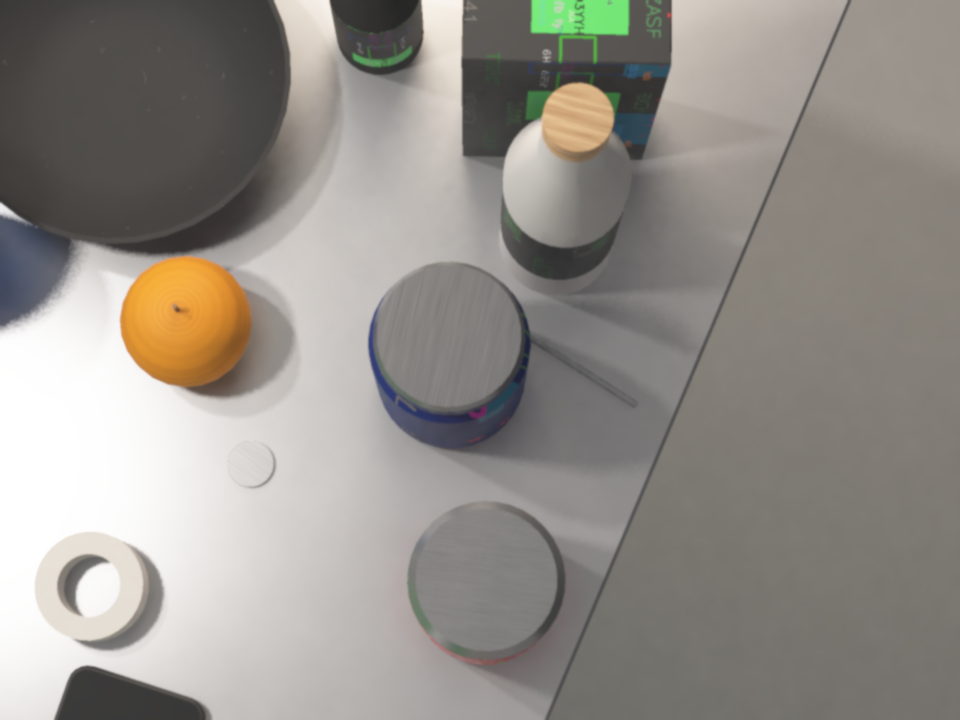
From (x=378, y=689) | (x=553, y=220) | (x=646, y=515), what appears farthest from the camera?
(x=646, y=515)

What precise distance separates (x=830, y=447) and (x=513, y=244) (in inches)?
35.74

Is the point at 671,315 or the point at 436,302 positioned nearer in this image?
the point at 436,302

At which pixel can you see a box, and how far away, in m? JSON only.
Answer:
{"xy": [556, 55], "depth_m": 0.937}

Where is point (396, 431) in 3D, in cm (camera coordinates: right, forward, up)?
(-4.4, 107.5, -3.8)

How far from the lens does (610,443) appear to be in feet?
3.53

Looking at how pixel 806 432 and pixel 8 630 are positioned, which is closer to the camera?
pixel 8 630

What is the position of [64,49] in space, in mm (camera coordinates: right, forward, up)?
(-224, 1105, 167)

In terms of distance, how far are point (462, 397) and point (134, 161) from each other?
25.6cm

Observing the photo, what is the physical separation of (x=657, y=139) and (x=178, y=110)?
0.846ft

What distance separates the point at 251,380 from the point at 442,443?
0.11m

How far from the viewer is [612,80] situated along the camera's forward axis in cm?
96.2

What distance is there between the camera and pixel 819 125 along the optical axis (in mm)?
1917

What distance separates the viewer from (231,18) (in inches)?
43.12

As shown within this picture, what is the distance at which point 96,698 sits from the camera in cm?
104.3

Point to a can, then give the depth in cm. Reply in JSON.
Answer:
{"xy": [486, 582], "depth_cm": 95.3}

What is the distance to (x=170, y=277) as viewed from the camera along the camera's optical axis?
1.03m

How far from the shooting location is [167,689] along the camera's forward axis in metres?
1.05

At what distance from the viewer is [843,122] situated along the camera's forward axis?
191.7 centimetres
